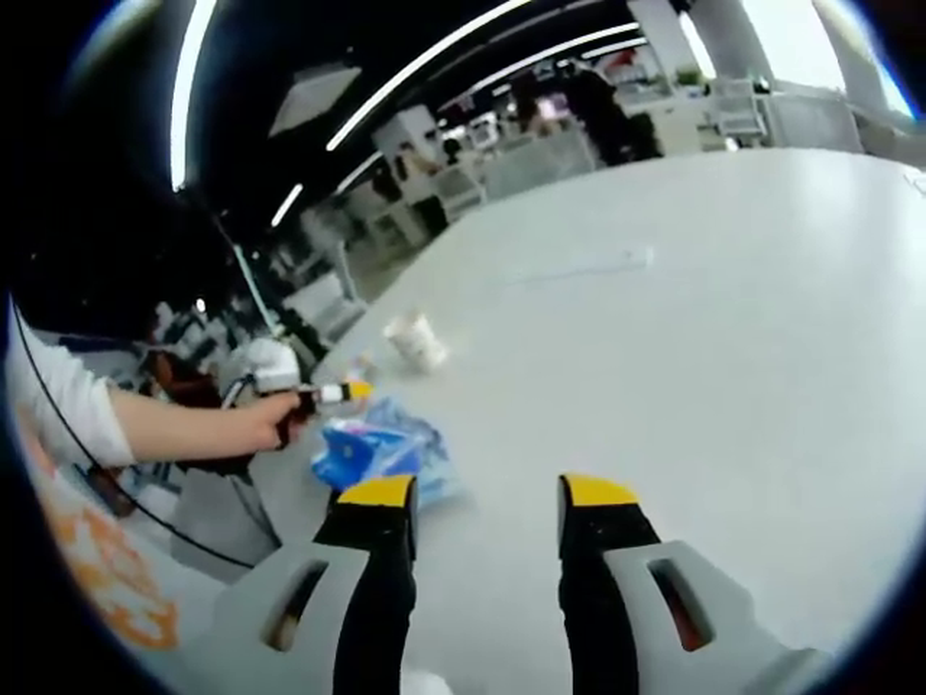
the white paper cup at x=413, y=336_width: 5.6 cm
the white paper cup at x=413, y=336 depth (from camera): 41.2 cm
length (the white paper cup at x=413, y=336): 9.6 cm
